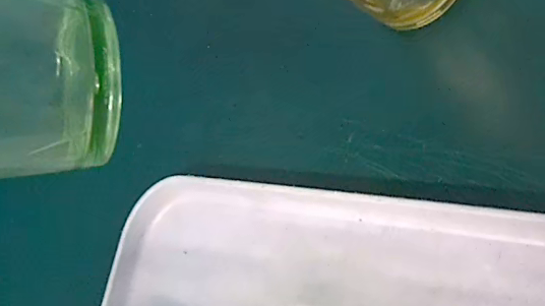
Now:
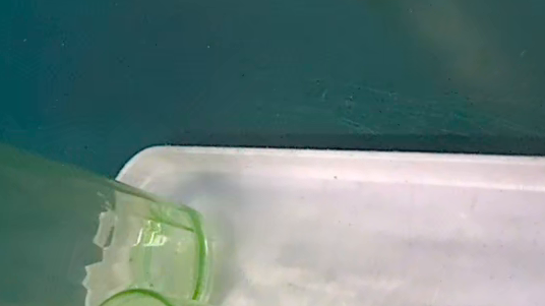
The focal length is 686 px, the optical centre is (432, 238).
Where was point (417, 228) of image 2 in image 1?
[441, 276]
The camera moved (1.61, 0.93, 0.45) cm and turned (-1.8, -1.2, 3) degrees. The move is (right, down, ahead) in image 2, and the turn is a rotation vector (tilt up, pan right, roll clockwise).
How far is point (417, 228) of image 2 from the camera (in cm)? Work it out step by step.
Same point in image 1: (441, 276)
Lens distortion: small
Without the rotation = (441, 276) rotated by (1.8, 1.2, -3) degrees = (457, 254)
Parallax in x = 457 - 417 = 40 px
Pixels from centre = 457 - 432 = 25 px
Depth = (focal length * move right - pixels from centre * move ahead) / parallax = (686 * 1.61 - 25 * 0.45) / 40 = (1104.46 - 11.25) / 40 = 1093.21 / 40 = 27.3 cm
